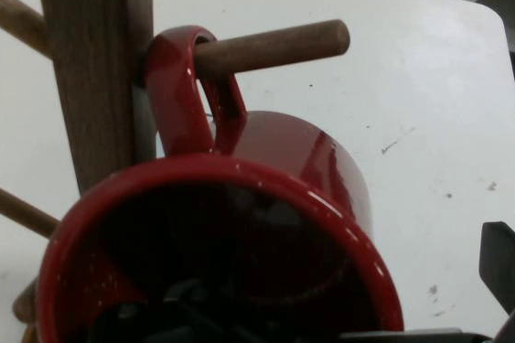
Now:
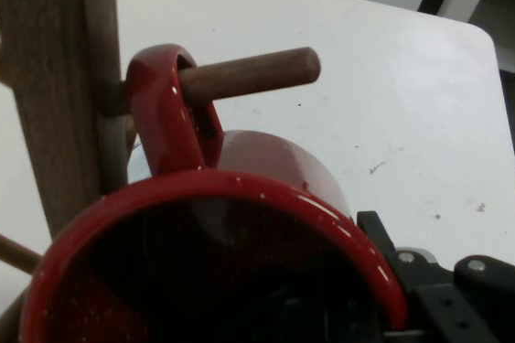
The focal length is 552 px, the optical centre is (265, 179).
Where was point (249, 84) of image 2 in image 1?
[280, 52]
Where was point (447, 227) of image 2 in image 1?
[458, 205]
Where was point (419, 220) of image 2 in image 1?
[430, 199]
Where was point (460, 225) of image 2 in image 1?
[471, 203]
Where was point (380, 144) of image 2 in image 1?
[391, 124]
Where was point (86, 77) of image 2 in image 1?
[124, 46]
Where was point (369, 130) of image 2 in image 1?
[380, 110]
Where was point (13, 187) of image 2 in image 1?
[31, 167]
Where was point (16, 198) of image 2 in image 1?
[35, 177]
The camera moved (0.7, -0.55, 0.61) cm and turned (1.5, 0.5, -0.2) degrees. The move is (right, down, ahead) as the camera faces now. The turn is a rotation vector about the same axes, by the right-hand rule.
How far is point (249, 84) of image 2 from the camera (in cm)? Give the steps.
Match in image 1: (280, 52)
Lens distortion: small
With the camera's turn undone = (280, 52) rotated by (-1.5, -0.5, 0.2) degrees = (276, 67)
Shift in x = 276 − 249 = 27 px
Pixels from centre = 276 − 265 = 11 px
Depth = (focal length × move right − pixels from centre × move ahead) / shift = (552 × 0.7 − 11 × 0.61) / 27 = (386.4 − 6.71) / 27 = 379.69 / 27 = 14.1 cm
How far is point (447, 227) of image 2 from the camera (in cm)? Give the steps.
Match in image 1: (458, 205)
Lens distortion: small
With the camera's turn undone = (458, 205) rotated by (-1.5, -0.5, 0.2) degrees = (453, 220)
Shift in y = 220 − 227 = -7 px, too small to triangulate
Depth ≈ 49.0 cm
